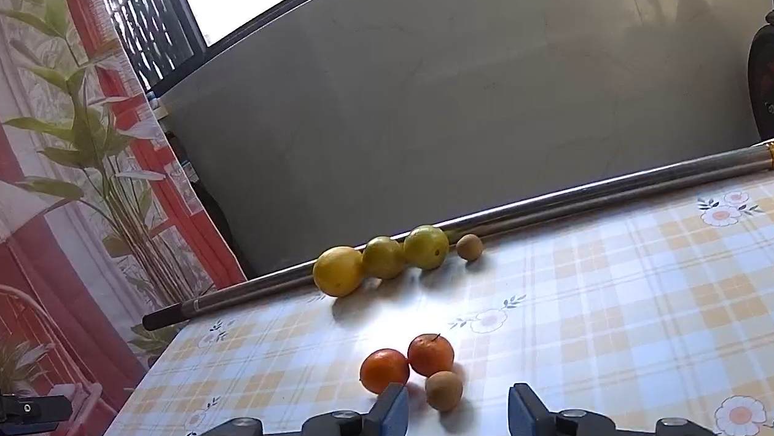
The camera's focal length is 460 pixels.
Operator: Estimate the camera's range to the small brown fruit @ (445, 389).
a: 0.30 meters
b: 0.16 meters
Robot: a
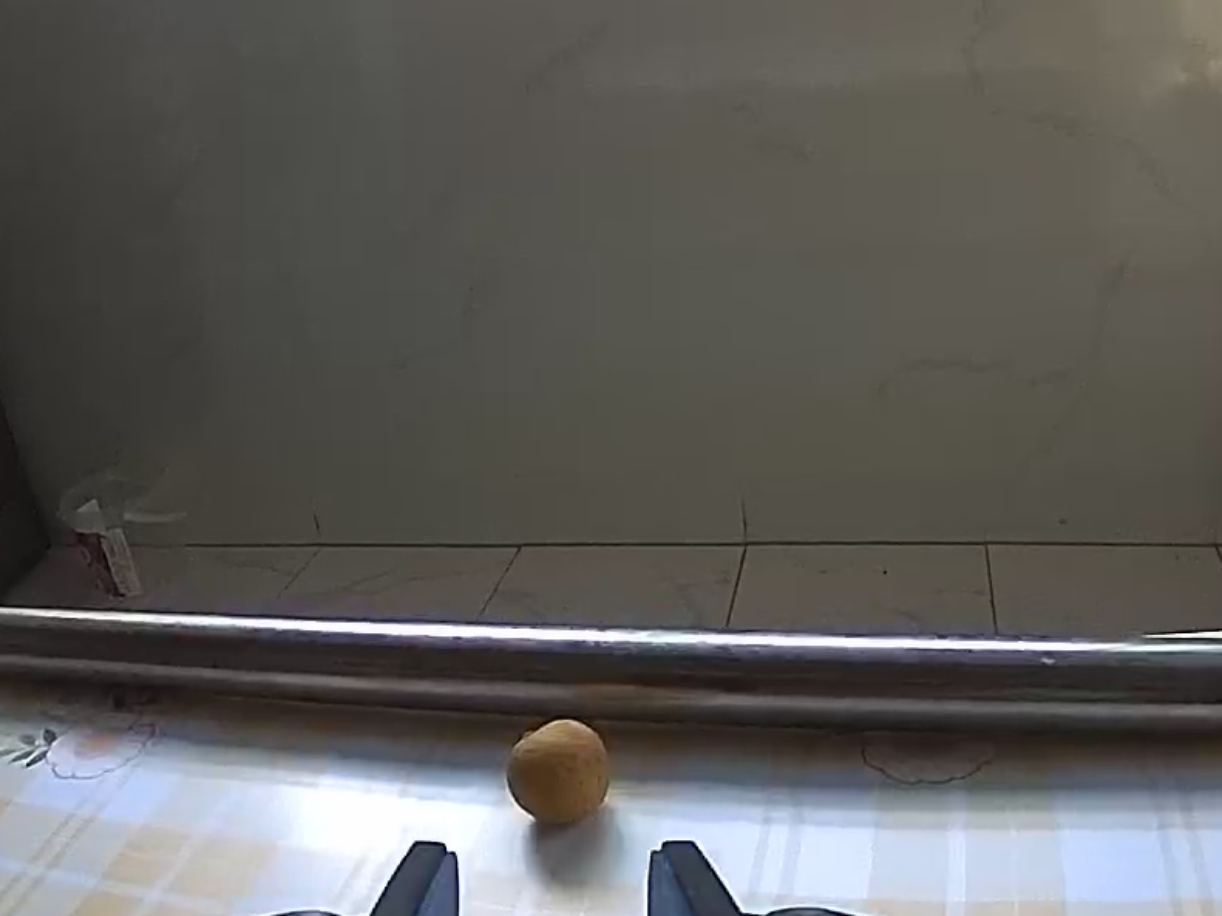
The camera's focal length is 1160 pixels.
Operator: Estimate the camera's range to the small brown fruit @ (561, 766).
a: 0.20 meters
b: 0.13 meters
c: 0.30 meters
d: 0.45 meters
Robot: c
